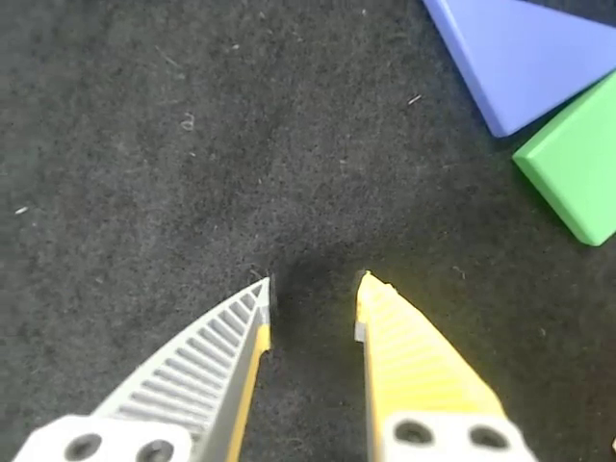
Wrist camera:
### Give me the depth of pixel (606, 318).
Approx. 0.138 metres

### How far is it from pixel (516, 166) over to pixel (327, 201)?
Approx. 0.056 metres

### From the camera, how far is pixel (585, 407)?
Approx. 0.142 metres

